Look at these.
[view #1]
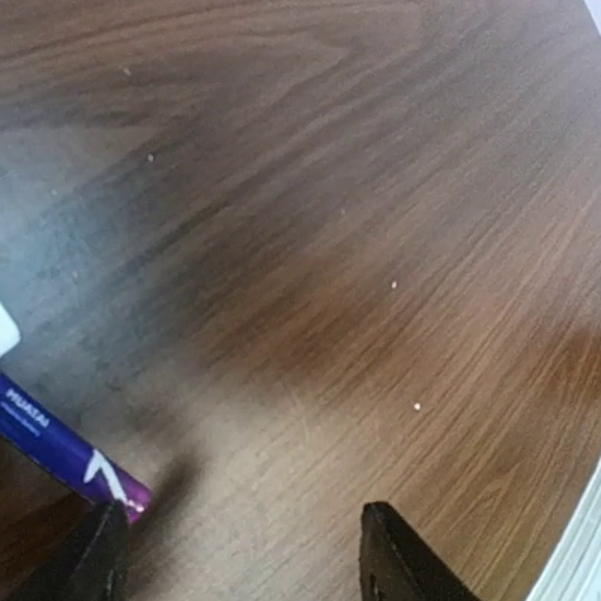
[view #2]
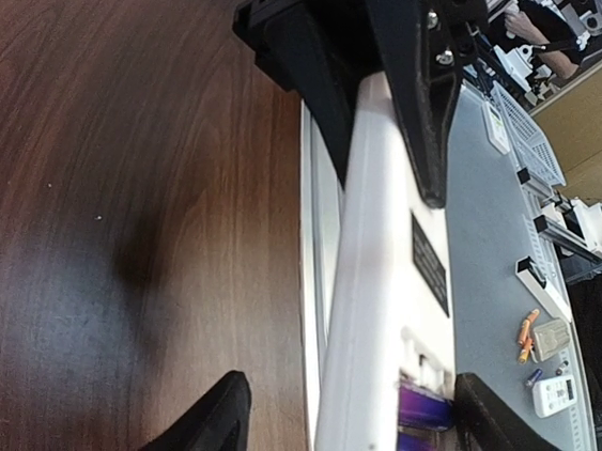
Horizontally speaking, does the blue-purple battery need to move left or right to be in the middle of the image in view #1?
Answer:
right
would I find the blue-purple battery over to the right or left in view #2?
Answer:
right
